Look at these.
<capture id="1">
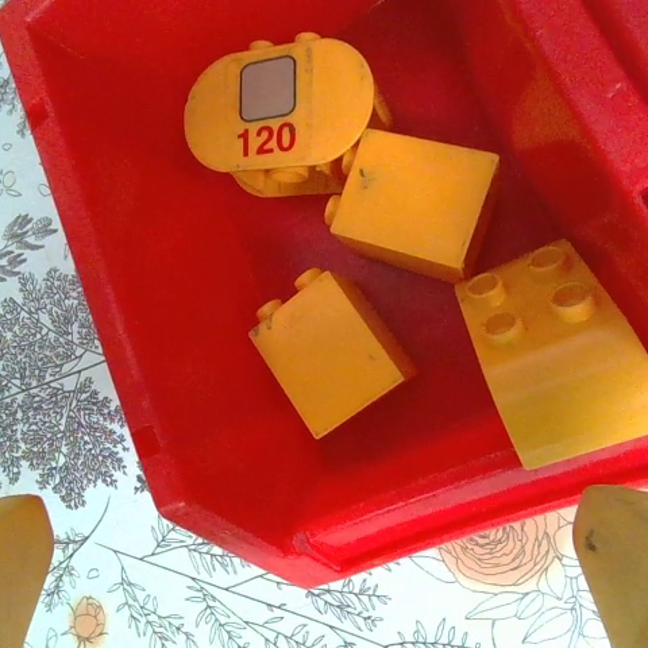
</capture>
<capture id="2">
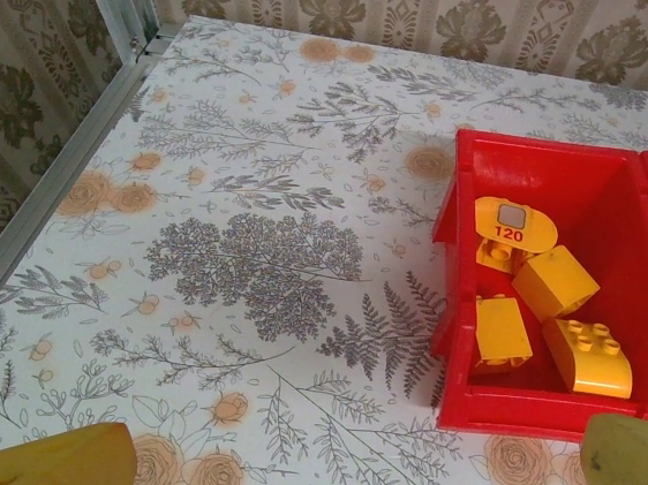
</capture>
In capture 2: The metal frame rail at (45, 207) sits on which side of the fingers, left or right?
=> left
